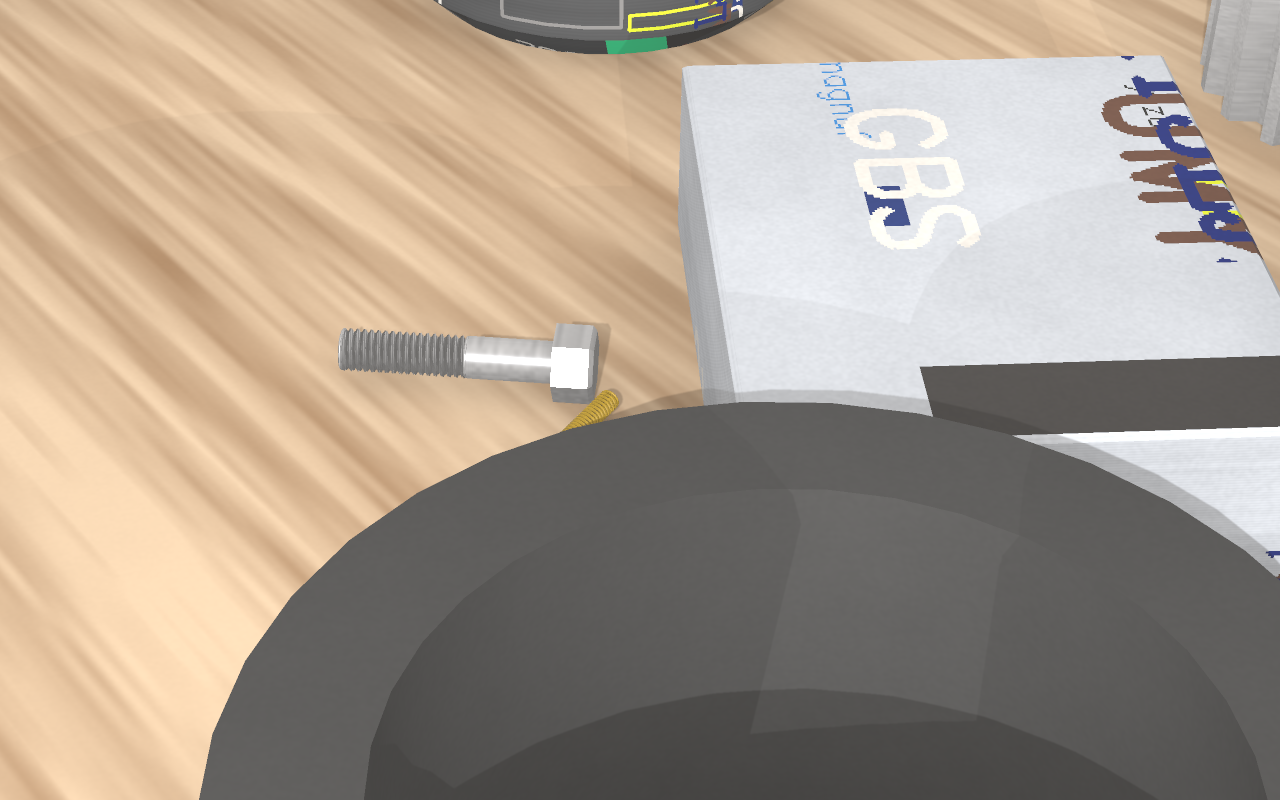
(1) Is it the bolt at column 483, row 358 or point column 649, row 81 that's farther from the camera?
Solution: point column 649, row 81
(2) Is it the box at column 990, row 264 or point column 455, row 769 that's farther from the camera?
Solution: box at column 990, row 264
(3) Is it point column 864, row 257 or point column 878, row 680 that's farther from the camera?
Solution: point column 864, row 257
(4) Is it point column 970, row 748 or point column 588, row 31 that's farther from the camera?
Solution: point column 588, row 31
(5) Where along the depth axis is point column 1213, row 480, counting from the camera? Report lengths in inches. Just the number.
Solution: 10.5
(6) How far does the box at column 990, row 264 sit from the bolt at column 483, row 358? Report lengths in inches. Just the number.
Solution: 2.7
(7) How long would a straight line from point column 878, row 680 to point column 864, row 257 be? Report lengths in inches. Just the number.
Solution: 2.8
